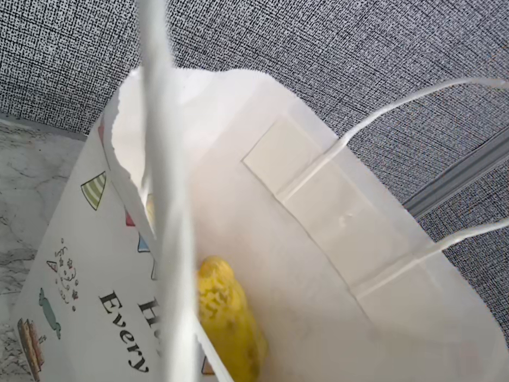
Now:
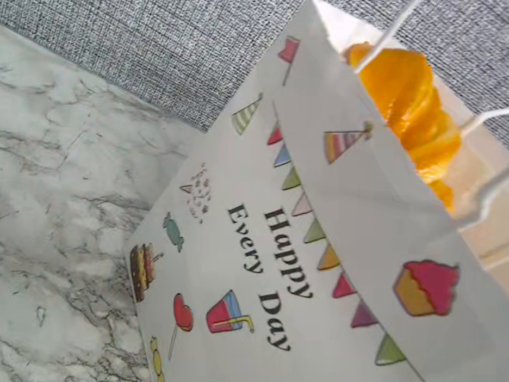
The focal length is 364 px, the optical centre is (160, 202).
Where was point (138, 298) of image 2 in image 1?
[35, 377]
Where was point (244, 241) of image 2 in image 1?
[124, 334]
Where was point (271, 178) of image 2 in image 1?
[138, 266]
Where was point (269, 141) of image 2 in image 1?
[126, 222]
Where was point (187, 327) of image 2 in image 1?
out of view
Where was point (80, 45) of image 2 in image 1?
out of view
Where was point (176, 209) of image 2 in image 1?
[47, 287]
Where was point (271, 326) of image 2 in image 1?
out of view
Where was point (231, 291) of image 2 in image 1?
out of view
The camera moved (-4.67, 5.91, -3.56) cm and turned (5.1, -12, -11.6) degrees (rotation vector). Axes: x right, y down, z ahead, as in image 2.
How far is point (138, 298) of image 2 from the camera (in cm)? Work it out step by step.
In image 1: (35, 377)
Lens distortion: small, but non-square pixels can throw off triangulation
Depth ~ 33.3 cm
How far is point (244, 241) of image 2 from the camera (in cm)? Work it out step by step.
In image 1: (124, 334)
Lens distortion: small, but non-square pixels can throw off triangulation
Depth ~ 22.2 cm
